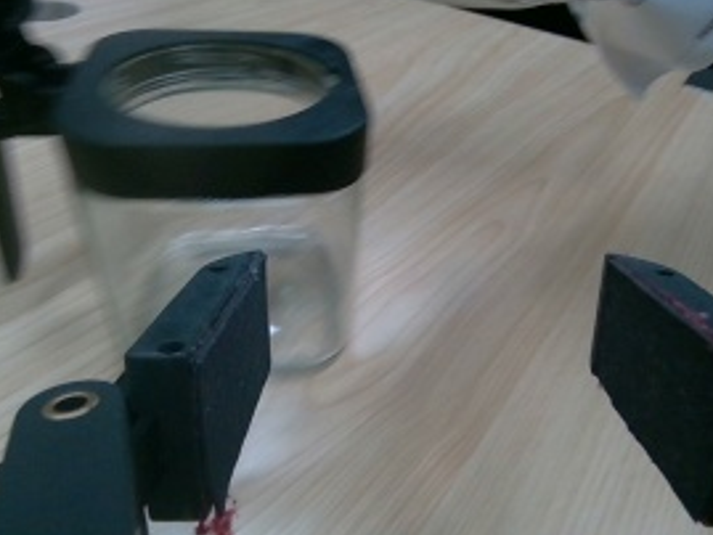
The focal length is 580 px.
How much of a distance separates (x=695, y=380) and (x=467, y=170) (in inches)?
8.72

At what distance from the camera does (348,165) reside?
13.5 cm

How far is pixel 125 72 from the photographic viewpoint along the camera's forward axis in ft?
0.509

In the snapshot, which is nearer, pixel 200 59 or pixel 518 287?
pixel 200 59

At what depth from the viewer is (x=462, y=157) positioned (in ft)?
0.964

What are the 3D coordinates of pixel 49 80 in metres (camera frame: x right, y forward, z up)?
(-0.075, 0.142, 0.046)

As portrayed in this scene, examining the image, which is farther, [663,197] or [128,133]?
[663,197]

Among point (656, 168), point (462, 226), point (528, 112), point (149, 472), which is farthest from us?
point (528, 112)

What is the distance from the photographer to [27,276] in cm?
20.8

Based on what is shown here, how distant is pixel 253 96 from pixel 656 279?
0.408 feet

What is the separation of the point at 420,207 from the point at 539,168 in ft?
0.253

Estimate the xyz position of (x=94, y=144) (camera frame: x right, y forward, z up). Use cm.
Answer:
(-5.5, 12.2, 2.6)

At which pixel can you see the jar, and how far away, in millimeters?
(218, 194), 130 millimeters

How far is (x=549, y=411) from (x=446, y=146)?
0.167 metres

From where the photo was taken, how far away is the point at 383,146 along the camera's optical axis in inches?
11.72

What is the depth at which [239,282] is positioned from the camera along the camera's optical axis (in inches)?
3.58

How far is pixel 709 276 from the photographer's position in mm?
229

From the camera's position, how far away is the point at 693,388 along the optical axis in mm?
71
